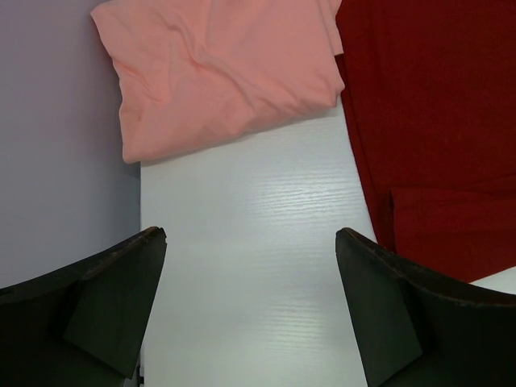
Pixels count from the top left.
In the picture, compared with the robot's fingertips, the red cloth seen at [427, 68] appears higher.
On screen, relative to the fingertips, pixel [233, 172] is higher.
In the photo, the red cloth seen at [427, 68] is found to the right of the gripper.
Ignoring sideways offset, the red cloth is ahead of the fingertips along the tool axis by 20.5 cm.
